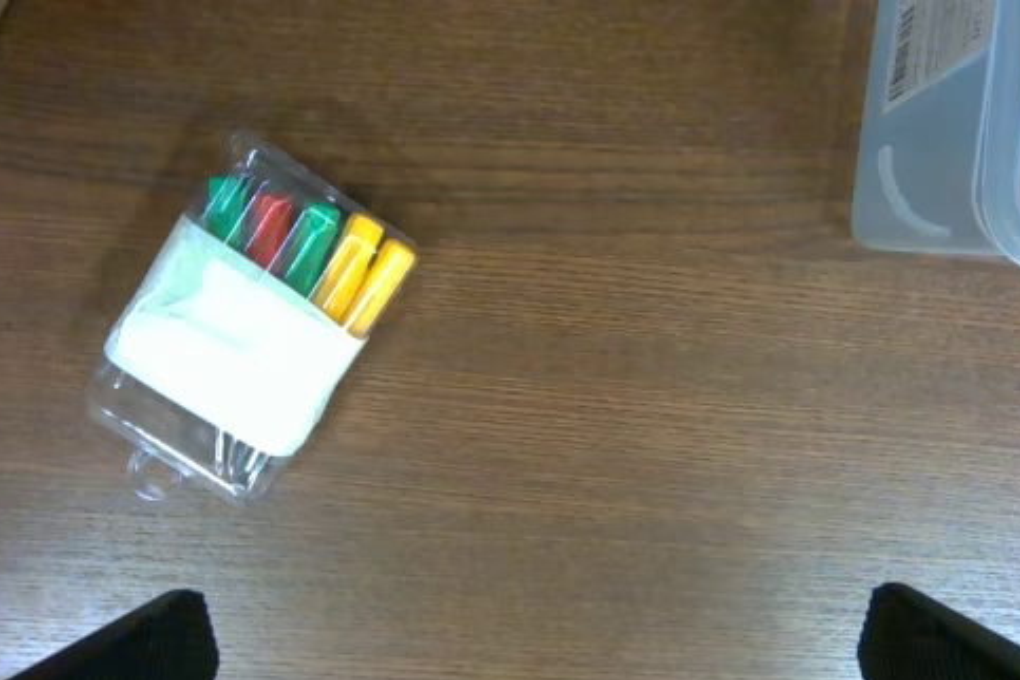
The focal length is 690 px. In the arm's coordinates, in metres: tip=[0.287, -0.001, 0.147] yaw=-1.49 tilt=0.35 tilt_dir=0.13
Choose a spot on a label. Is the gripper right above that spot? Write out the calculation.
Label: pixel (936, 39)
Going straight down, the gripper lands at: (548, 428)
Offset right in the picture ≈ 0.108 m
Offset up in the picture ≈ 0.121 m
Picture right, in the arm's axes = (cos(yaw), sin(yaw)) = (cos(-1.49), sin(-1.49)) = (0.081, -0.997)
Picture up, in the arm's axes = (-sin(yaw), cos(yaw)) = (0.997, 0.081)
Move = offset right × picture right + offset up × picture up = 0.108 × (0.081, -0.997) + 0.121 × (0.997, 0.081) = (0.129, -0.098) m
New position = tip + move = (0.287, -0.001) + (0.129, -0.098) = (0.416, -0.099) m
Length of the move = √(0.129² + (-0.098)²) = 0.162 m
Lined up (within 0.02 m)? 0.162 ≥ 0.02, so no
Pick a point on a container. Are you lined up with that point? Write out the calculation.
Container: pixel (279, 267)
Going straight down, the gripper lands at: (548, 428)
Offset right in the picture ≈ -0.088 m
Offset up in the picture ≈ 0.057 m
Picture right, in the arm's axes = (cos(yaw), sin(yaw)) = (cos(-1.49), sin(-1.49)) = (0.081, -0.997)
Picture up, in the arm's axes = (-sin(yaw), cos(yaw)) = (0.997, 0.081)
Move = offset right × picture right + offset up × picture up = -0.088 × (0.081, -0.997) + 0.057 × (0.997, 0.081) = (0.050, 0.092) m
New position = tip + move = (0.287, -0.001) + (0.050, 0.092) = (0.337, 0.091) m
Length of the move = √(0.050² + 0.092²) = 0.105 m
Lined up (within 0.02 m)? 0.105 ≥ 0.02, so no
